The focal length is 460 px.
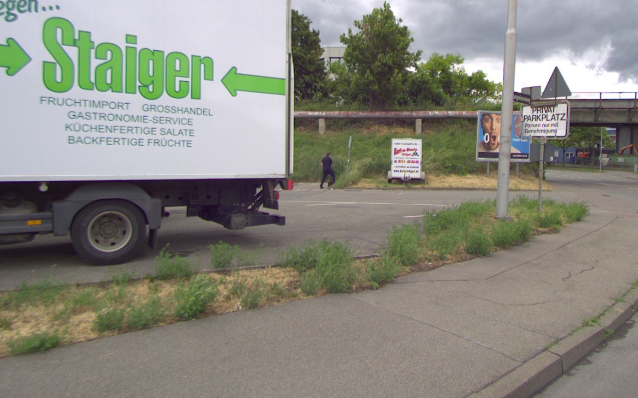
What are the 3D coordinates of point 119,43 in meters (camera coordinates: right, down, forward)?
(-2.33, -1.77, 5.48)

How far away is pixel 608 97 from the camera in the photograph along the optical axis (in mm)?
32672

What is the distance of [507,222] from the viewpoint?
752 centimetres

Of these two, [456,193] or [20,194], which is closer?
[20,194]

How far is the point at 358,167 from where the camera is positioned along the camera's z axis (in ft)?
87.7

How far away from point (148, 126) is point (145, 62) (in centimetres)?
74

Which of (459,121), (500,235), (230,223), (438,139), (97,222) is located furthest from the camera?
(459,121)

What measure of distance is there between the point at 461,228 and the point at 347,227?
2356mm

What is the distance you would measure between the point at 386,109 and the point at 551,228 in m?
25.5

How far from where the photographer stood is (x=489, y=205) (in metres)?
9.48

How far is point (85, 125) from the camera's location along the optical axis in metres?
5.40

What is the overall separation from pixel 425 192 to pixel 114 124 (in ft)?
49.1

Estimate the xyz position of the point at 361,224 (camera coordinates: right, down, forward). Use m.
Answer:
(0.86, 0.49, 9.02)

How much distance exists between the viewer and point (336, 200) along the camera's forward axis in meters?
14.3

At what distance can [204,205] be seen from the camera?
7852mm

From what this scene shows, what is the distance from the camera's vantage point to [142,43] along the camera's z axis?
562cm

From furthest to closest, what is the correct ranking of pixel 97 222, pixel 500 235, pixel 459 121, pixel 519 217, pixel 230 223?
pixel 459 121, pixel 519 217, pixel 500 235, pixel 230 223, pixel 97 222

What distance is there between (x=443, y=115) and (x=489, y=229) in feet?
83.3

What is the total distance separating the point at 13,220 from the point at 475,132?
2880 centimetres

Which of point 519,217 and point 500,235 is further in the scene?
point 519,217

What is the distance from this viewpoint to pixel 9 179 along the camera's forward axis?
16.9ft

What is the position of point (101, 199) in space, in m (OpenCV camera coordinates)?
(-2.54, 0.00, 5.64)
